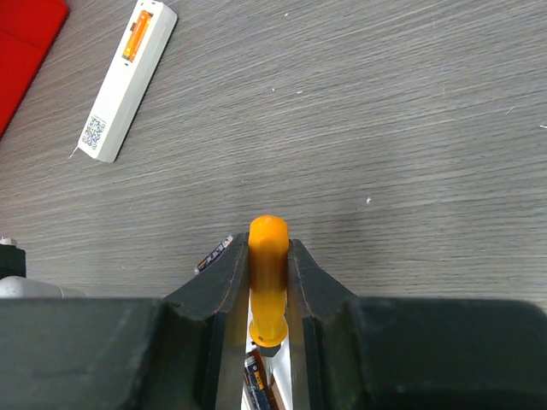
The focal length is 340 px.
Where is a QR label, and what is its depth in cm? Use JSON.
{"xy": [96, 125], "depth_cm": 30.1}
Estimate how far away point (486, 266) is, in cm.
17.1
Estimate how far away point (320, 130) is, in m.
0.22
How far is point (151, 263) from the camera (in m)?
0.28
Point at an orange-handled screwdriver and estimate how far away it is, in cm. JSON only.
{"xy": [268, 234], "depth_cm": 12.2}
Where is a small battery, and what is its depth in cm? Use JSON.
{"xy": [253, 380], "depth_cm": 20.4}
